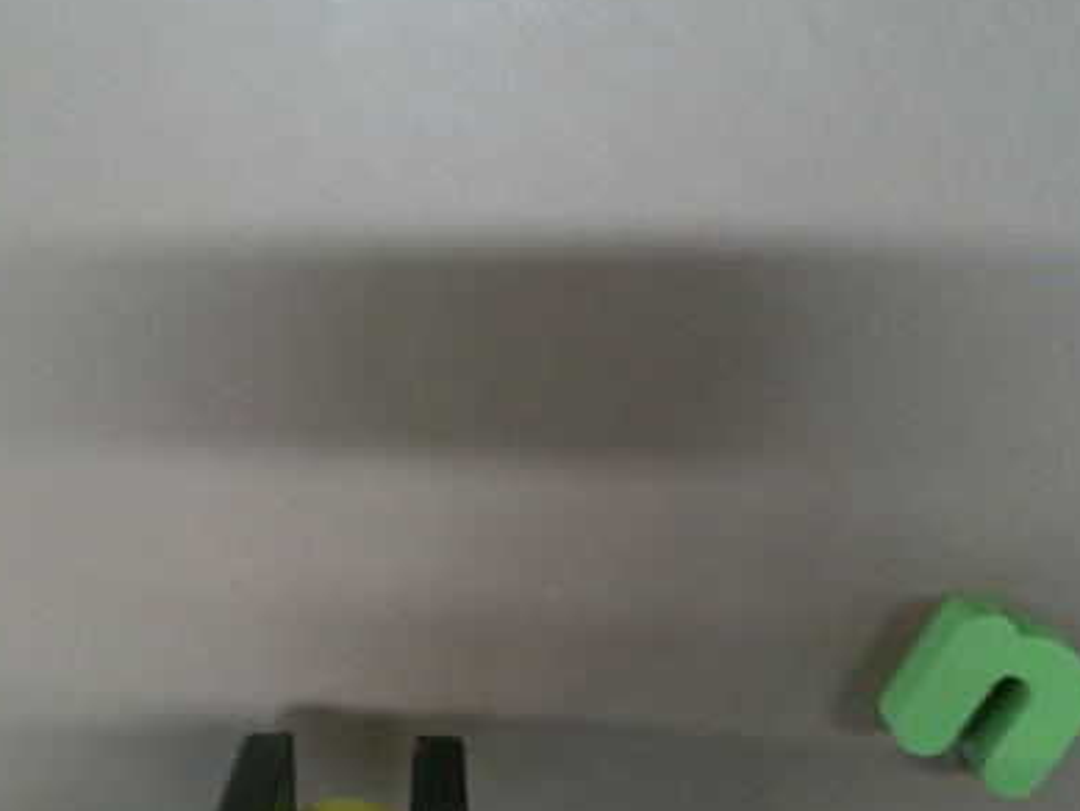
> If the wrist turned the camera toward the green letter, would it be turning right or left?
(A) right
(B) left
(A)
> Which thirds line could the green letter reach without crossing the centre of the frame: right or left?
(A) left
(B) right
(B)
